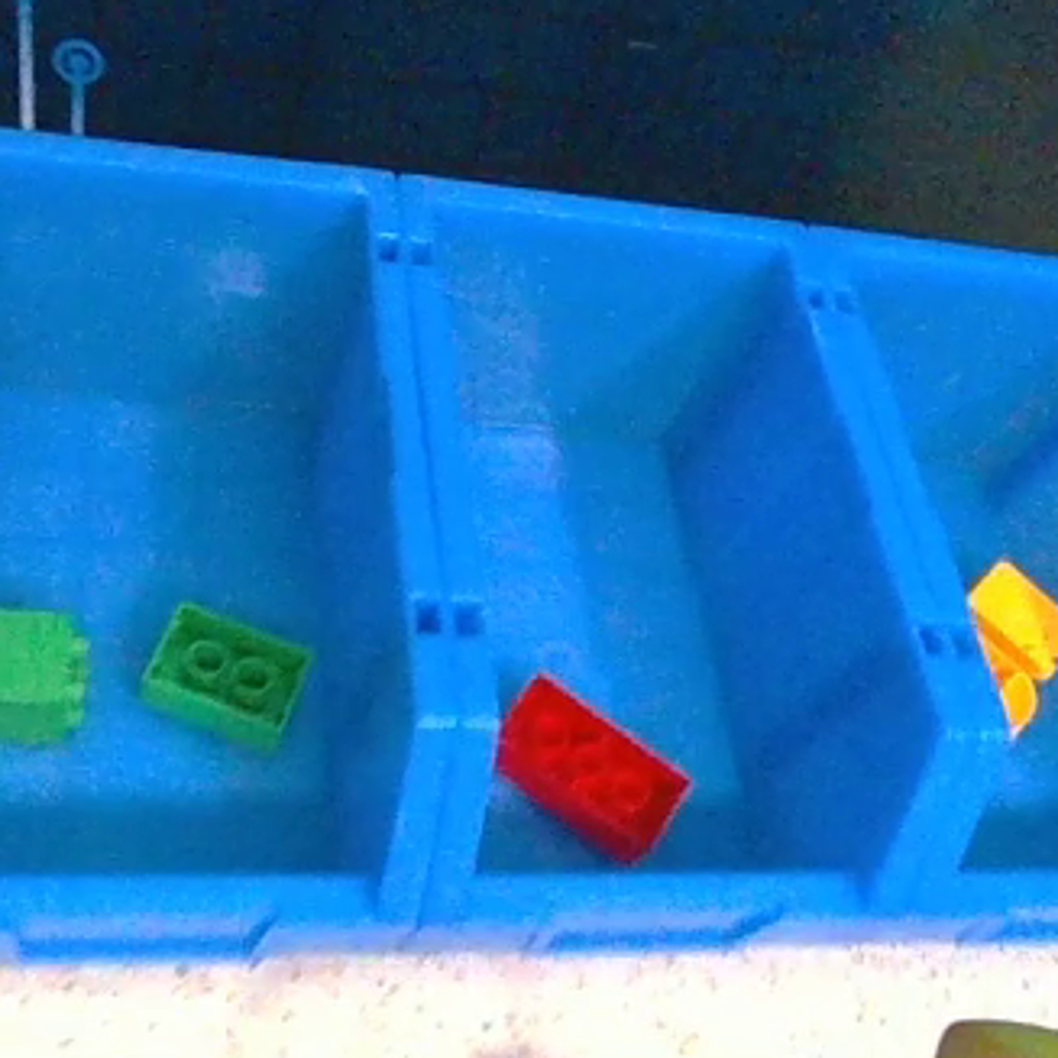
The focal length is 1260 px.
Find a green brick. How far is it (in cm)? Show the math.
Position in the image: (221, 674)
Edges: (158, 650), (293, 704)
Apparent span = √((293 - 158)² + (704 - 650)²) = 145 px
Physical span ≈ 4.9 cm
Depth = focal length · physical span / apparent span = 1260 · 4.9 / 145 = 42.6 cm
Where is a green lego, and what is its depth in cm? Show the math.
Position in the image: (11, 668)
Edges: (9, 742), (16, 610)
Apparent span = √((16 - 9)² + (742 - 610)²) = 132 px
Physical span ≈ 4.2 cm
Depth = focal length · physical span / apparent span = 1260 · 4.2 / 132 = 40.1 cm
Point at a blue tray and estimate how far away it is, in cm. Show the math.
Position in the image: (118, 376)
Edges: (584, 946), (667, 213)
Apparent span = √((667 - 584)² + (946 - 213)²) = 738 px
Physical span ≈ 24.8 cm
Depth = focal length · physical span / apparent span = 1260 · 24.8 / 738 = 42.3 cm
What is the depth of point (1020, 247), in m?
0.599
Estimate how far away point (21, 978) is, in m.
0.375
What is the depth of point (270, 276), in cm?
42.9
